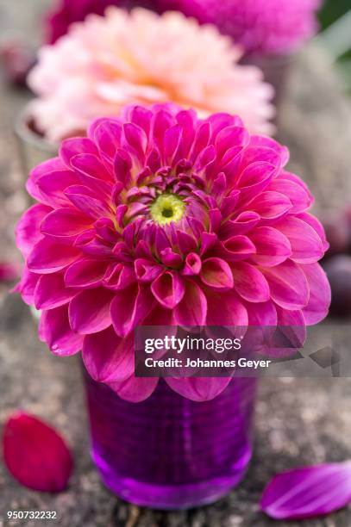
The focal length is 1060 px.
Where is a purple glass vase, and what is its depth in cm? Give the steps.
Position in the image: (171, 443)
Endpoints: (91, 445), (250, 442)
Span in the image = √((250 − 91)² + (445 − 442)²) = 159 px
Real span ≈ 6.0 cm
Depth = focal length × real span / span in the image = 1060 × 6.0 / 159 = 40.0 cm
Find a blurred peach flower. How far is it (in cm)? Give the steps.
Position in the image: (142, 71)
Endpoints: (30, 73), (261, 73)
Span in the image = 261 − 30 = 231 px
Real span ≈ 10.1 cm
Depth = focal length × real span / span in the image = 1060 × 10.1 / 231 = 46.3 cm
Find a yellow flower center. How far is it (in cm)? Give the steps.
Position in the image: (167, 208)
Endpoints: (151, 215), (184, 202)
Span in the image = √((184 − 151)² + (215 − 202)²) = 35 px
Real span ≈ 1.1 cm
Depth = focal length × real span / span in the image = 1060 × 1.1 / 35 = 33.3 cm
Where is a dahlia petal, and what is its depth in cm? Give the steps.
Position in the image: (198, 387)
Endpoints: (168, 385), (226, 387)
Span in the image = √((226 − 168)² + (387 − 385)²) = 58 px
Real span ≈ 1.9 cm
Depth = focal length × real span / span in the image = 1060 × 1.9 / 58 = 34.7 cm
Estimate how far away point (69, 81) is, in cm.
45.8
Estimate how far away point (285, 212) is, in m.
0.334
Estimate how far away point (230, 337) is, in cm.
33.3
